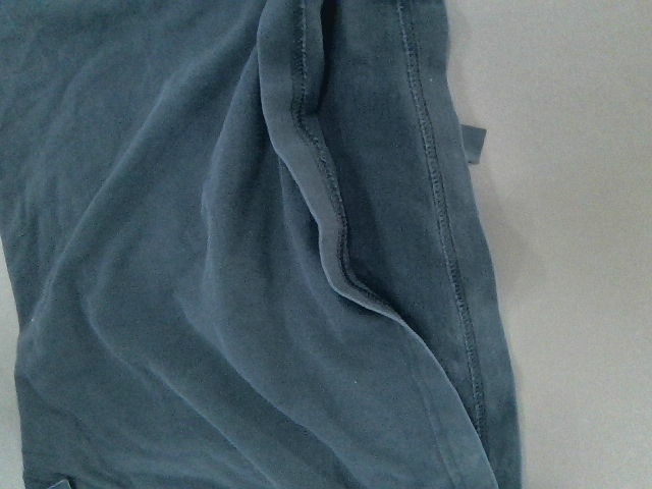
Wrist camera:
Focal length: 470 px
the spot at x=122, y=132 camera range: 299 millimetres
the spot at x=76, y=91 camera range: 310 millimetres
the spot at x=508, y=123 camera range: 218 millimetres
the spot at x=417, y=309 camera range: 247 millimetres
